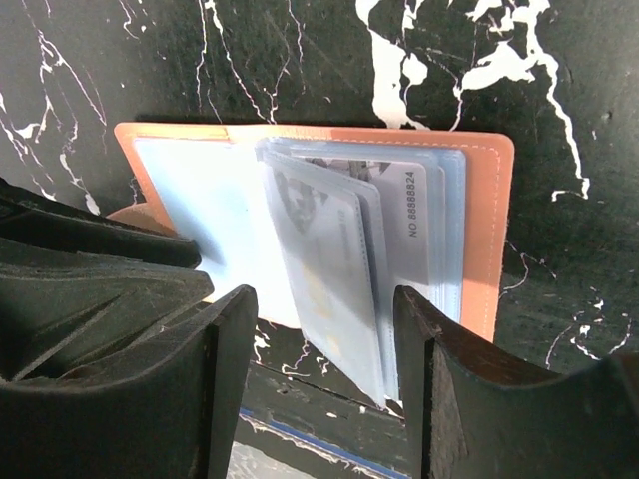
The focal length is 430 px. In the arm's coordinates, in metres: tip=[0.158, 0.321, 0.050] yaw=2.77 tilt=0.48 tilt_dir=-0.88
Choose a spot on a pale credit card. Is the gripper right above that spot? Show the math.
Pale credit card: pixel (329, 259)
Going straight down, the gripper lands at: (339, 268)
Gap right in the image ≈ -0.005 m
Gap up in the image ≈ 0.001 m
Image right, in the arm's axes = (cos(yaw), sin(yaw)) = (cos(2.77), sin(2.77)) = (-0.932, 0.363)
Image up, in the arm's axes = (-sin(yaw), cos(yaw)) = (-0.363, -0.932)
Move = gap right × image right + gap up × image up = -0.005 × (-0.932, 0.363) + 0.001 × (-0.363, -0.932) = (0.004, -0.003) m
New position = tip + move = (0.158, 0.321) + (0.004, -0.003) = (0.162, 0.318) m
Distance to move = √(0.004² + (-0.003)²) = 0.005 m
Lined up (within 0.02 m)? 0.005 < 0.02, so yes
